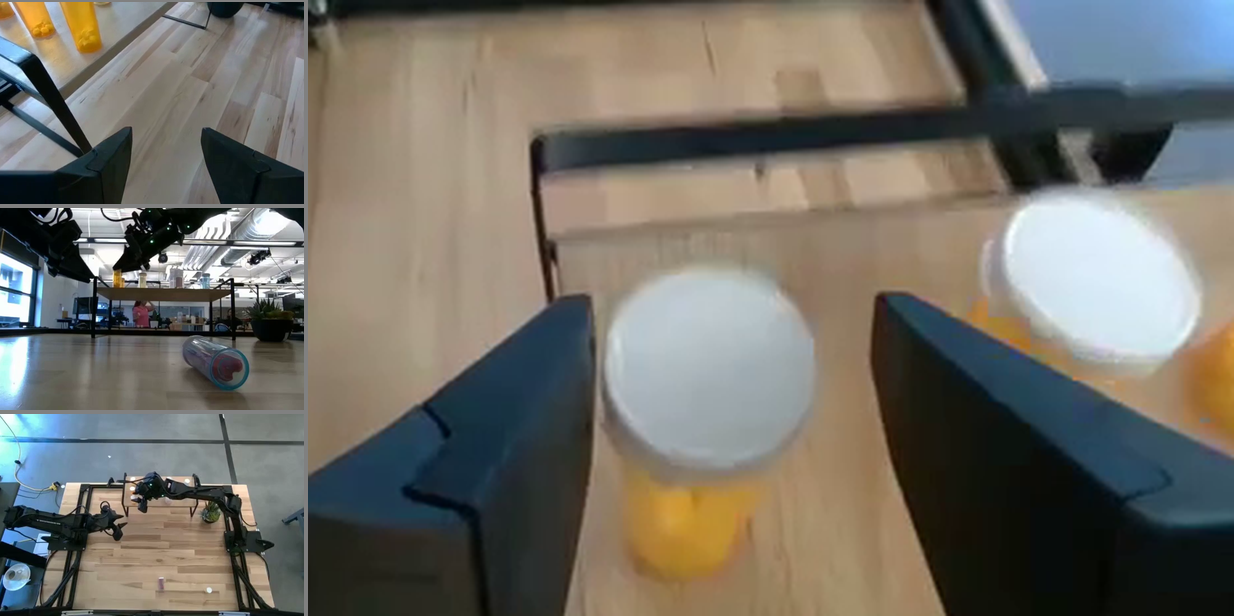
Euclidean distance, fingertips → the orange bottle near (702, 419)?

Roughly 0.6 in

